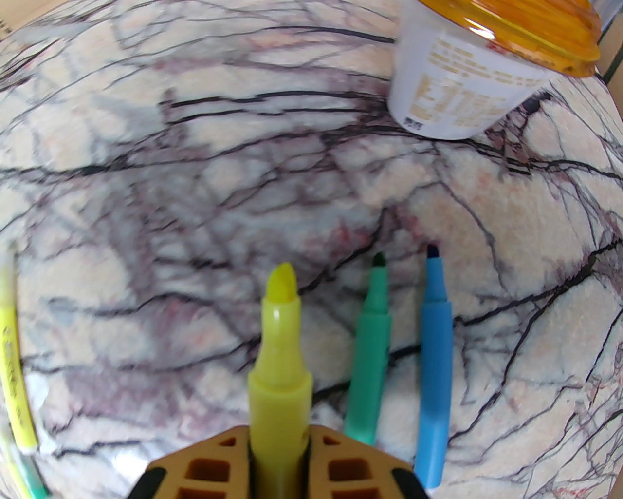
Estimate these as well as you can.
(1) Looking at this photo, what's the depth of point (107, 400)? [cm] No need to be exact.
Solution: I'd say 14 centimeters.
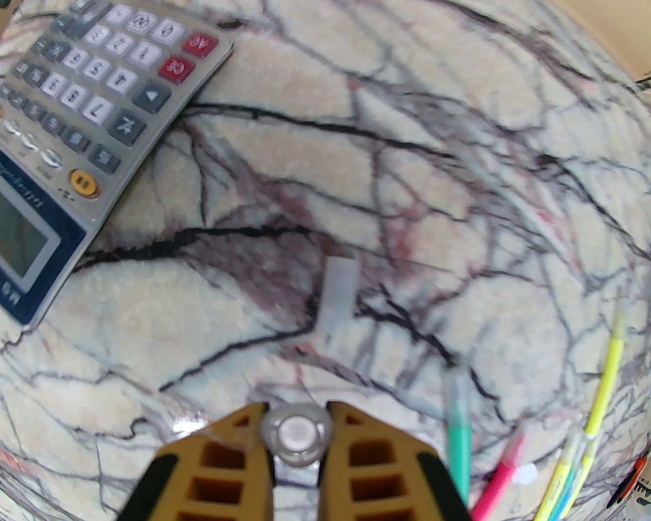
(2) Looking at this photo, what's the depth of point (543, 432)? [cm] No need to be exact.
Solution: I'd say 17 centimeters.
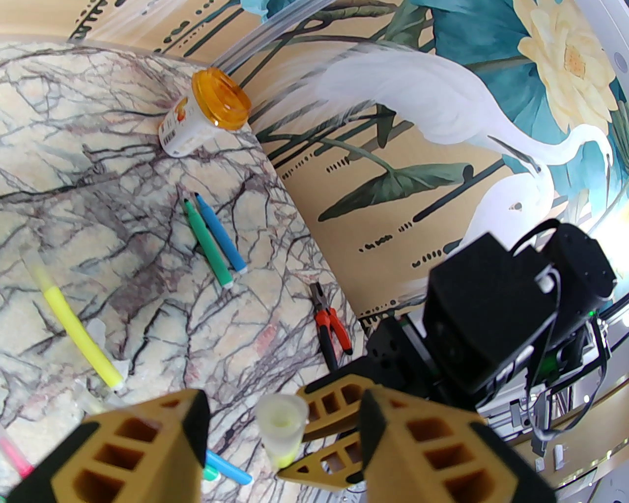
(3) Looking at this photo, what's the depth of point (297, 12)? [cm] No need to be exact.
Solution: I'd say 60 centimeters.
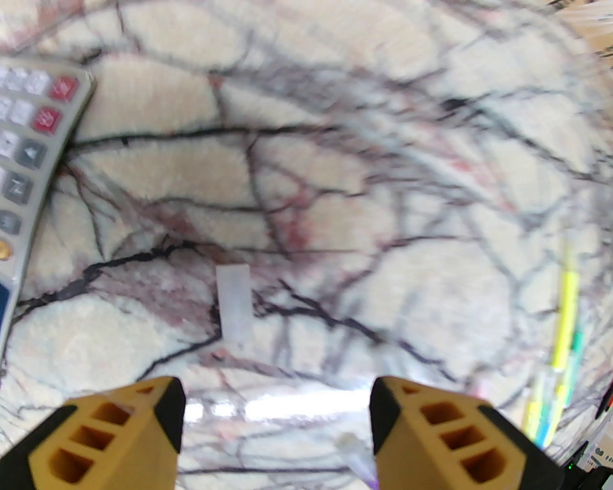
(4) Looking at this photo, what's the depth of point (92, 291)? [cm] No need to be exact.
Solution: I'd say 14 centimeters.
